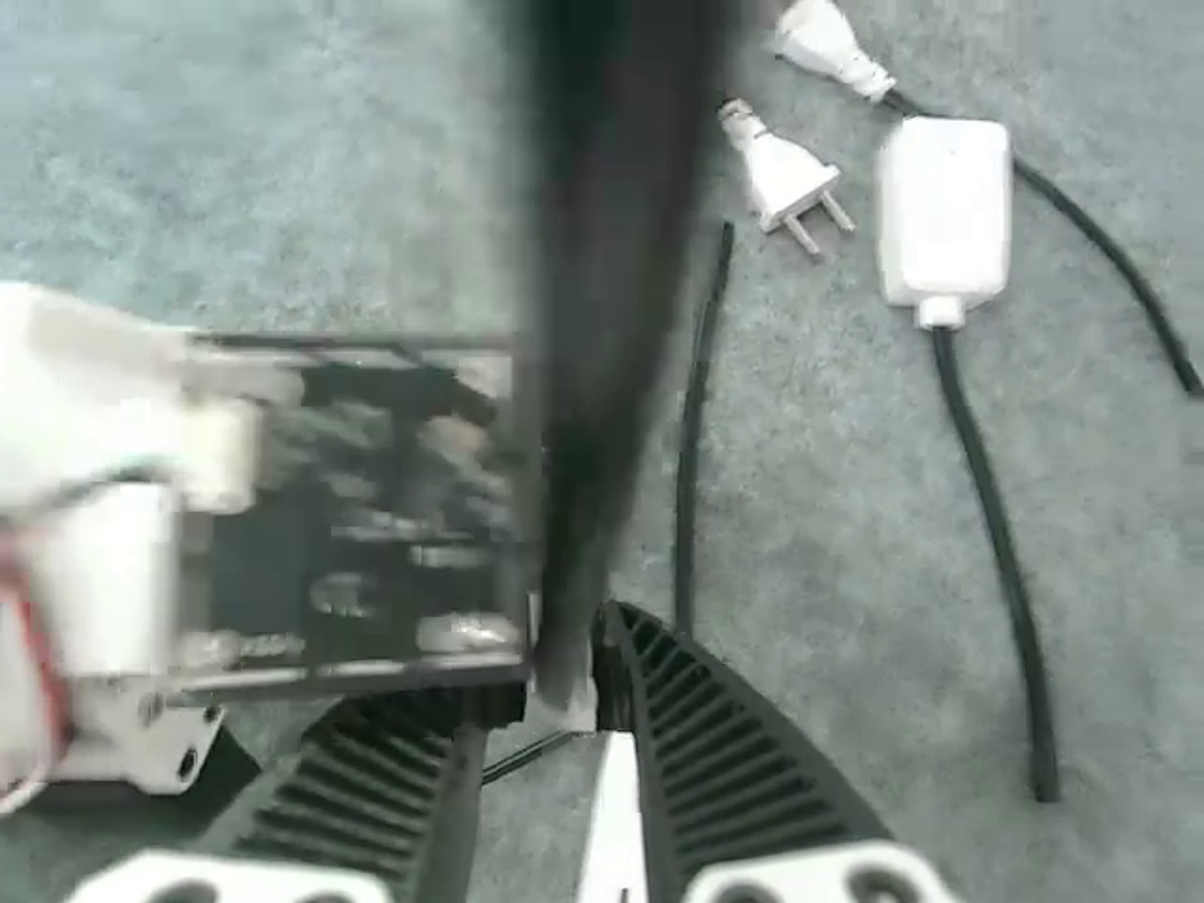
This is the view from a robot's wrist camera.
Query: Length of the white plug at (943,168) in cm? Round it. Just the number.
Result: 5
